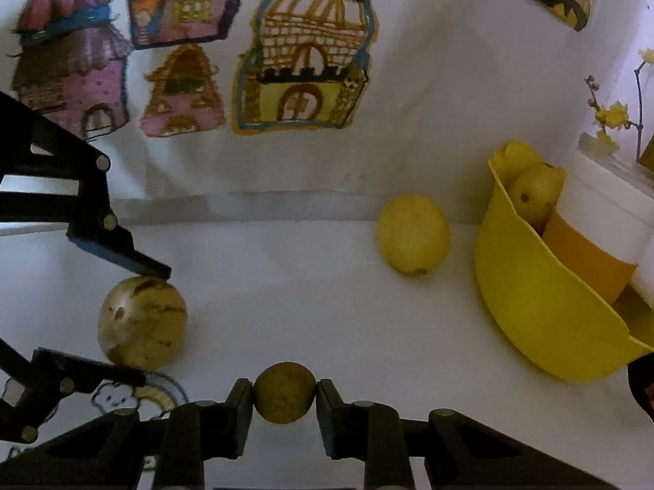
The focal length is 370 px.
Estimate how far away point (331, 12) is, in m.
0.163
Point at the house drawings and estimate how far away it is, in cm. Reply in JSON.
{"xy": [304, 58], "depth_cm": 18.4}
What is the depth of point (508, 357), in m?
0.238
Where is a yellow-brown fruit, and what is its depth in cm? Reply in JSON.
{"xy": [535, 194], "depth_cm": 23.1}
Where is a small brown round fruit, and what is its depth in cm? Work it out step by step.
Position in the image: (284, 399)
Edge pixels: (284, 362), (284, 424)
Apparent span = 424 - 362 = 62 px
Physical span ≈ 2.5 cm
Depth = focal length * physical span / apparent span = 370 * 2.5 / 62 = 14.9 cm
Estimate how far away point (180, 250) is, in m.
0.250
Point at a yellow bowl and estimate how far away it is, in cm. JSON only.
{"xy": [542, 315], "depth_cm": 19.3}
